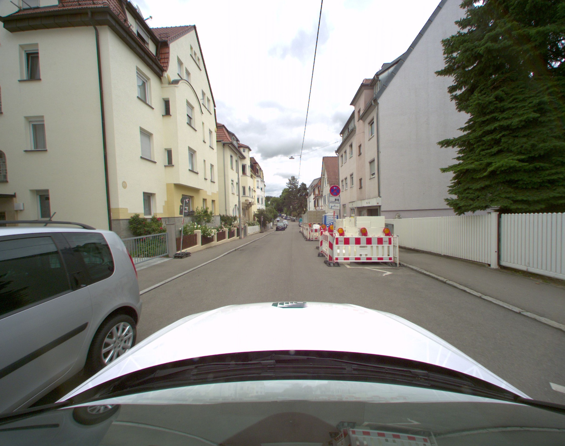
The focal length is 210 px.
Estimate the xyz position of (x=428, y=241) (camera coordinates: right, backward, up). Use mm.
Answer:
(6288, -9332, -876)

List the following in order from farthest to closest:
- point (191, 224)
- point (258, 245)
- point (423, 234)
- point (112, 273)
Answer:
point (258, 245), point (191, 224), point (423, 234), point (112, 273)

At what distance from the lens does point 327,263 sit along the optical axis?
7526 millimetres

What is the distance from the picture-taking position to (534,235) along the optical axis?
5.30m

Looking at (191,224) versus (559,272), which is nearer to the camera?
(559,272)

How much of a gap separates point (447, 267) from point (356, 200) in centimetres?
1077

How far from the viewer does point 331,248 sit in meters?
7.81

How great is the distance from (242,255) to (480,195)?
9.66m

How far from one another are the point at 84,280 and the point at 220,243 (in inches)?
570

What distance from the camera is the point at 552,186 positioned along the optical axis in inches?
223

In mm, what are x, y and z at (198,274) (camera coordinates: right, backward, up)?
(-2872, -6919, -1717)

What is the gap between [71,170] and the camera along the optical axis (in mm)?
9918

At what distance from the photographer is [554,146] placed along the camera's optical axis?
5.43 m

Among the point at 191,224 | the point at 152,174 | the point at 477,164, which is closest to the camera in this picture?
the point at 477,164

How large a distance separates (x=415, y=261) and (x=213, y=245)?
12098mm

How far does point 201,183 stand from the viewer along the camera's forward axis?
17.0 m

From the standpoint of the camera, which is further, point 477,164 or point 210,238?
point 210,238

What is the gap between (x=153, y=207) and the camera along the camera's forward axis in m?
12.6

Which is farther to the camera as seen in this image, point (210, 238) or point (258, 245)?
point (258, 245)

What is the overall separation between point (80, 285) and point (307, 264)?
639 centimetres

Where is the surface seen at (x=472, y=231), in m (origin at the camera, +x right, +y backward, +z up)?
(6.18, -7.01, -0.33)

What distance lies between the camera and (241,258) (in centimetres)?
997

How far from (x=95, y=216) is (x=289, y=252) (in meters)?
9.37
